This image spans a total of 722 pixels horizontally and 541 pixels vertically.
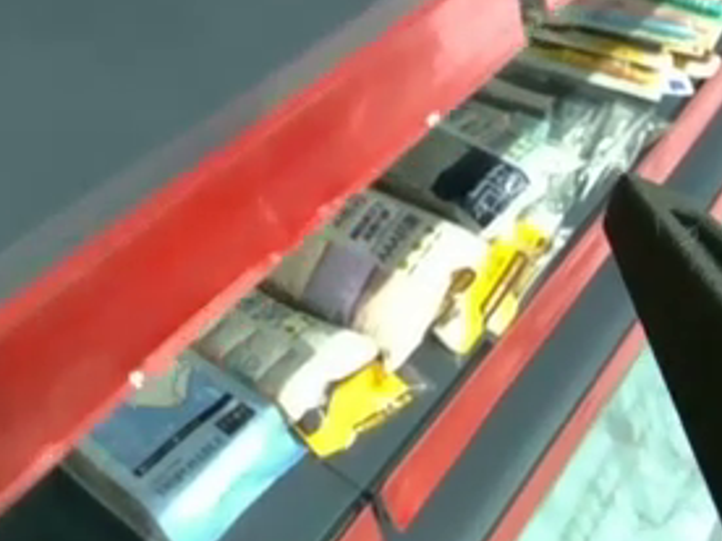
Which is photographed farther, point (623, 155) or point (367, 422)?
point (623, 155)

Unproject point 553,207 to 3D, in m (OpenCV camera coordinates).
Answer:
(0.164, -0.055, 0.796)

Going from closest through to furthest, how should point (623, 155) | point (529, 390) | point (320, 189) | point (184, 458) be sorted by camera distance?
point (320, 189)
point (184, 458)
point (623, 155)
point (529, 390)

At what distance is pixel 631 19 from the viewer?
1112mm

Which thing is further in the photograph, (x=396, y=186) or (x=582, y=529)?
(x=582, y=529)

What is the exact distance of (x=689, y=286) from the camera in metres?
0.12

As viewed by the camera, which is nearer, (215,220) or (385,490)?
(215,220)

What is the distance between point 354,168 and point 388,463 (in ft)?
1.39

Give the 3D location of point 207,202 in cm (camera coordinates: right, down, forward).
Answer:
(-4.2, -1.8, 23.0)

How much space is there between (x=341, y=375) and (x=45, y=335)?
0.49 meters

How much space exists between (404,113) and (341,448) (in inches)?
16.31

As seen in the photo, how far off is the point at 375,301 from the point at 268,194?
458mm

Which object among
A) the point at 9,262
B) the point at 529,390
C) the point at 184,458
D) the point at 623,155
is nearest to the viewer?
the point at 9,262

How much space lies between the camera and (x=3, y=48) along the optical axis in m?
0.26

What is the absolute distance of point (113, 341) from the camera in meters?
0.21

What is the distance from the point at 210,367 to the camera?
64.7 centimetres

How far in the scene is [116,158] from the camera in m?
0.22

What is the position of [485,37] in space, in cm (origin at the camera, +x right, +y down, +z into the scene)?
(4.5, -8.8, 33.4)

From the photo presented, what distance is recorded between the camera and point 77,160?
219 mm

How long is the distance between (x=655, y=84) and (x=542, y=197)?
343mm

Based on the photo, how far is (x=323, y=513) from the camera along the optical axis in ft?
2.06

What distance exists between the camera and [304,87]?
25.9cm

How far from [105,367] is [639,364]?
4.318 feet
